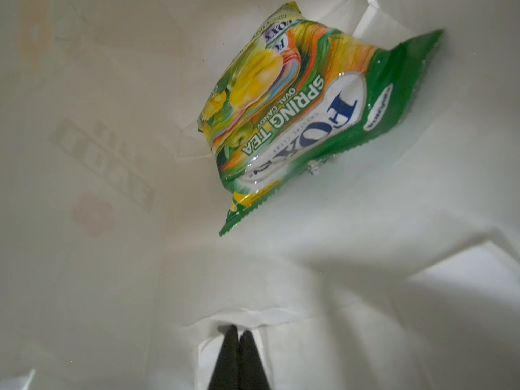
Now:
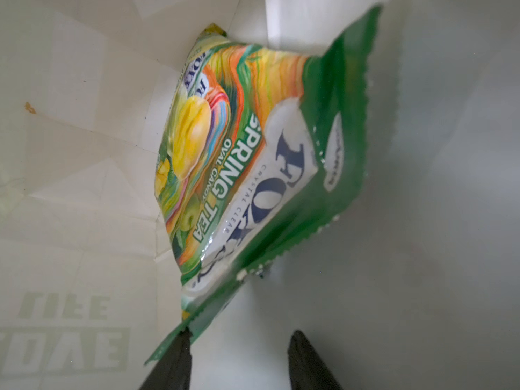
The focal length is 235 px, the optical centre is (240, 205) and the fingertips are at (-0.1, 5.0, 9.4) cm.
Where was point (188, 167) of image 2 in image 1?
[248, 101]
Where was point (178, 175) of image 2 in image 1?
[234, 106]
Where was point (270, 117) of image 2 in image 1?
[333, 81]
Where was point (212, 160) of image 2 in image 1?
[274, 100]
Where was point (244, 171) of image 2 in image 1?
[299, 113]
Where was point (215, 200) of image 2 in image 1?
[270, 128]
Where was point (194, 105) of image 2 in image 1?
[269, 56]
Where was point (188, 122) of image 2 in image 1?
[260, 67]
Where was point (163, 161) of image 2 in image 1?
[220, 92]
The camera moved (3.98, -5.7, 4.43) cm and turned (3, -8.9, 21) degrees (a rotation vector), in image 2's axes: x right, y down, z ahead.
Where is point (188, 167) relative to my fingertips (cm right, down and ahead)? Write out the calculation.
Same point in image 1: (248, 101)
Lens distortion: small
Corrected for the turn = (248, 101) rotated by (-3, 8.9, -21) degrees = (248, 112)
Disparity in x = 248 - 188 = 60 px
Pixels from centre = 248 - 240 = 8 px
Depth = (focal length * move right - pixels from centre * move ahead) / disparity = (235 * 3.98 - 8 * 4.43) / 60 = (935.3 - 35.44) / 60 = 899.86 / 60 = 15.0 cm
Right of the camera = (x - centre x) * depth / focal length = (188 - 240) * 15.0 / 235 = -3.3 cm
Down from the camera = (y - centre y) * depth / focal length = (167 - 205) * 15.0 / 235 = -2.4 cm
Offset = (right, down, depth) - fingertips = (-3.3, -2.4, 15.0) - (-0.1, 5.0, 9.4) = (-3.2, -7.4, 5.6) cm
Would closing now pinch that exact spot? no
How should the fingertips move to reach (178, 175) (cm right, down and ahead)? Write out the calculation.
Same point in image 1: (234, 106)
Lens distortion: small, but non-square pixels can throw off triangulation
Estimated depth ~ 16.1 cm
Right of the camera ~ -4.3 cm
Down from the camera ~ -1.9 cm
Offset = (right, down, depth) - fingertips = (-4.3, -1.9, 16.1) - (-0.1, 5.0, 9.4) = (-4.2, -6.9, 6.7) cm
Would closing now pinch that exact spot? no
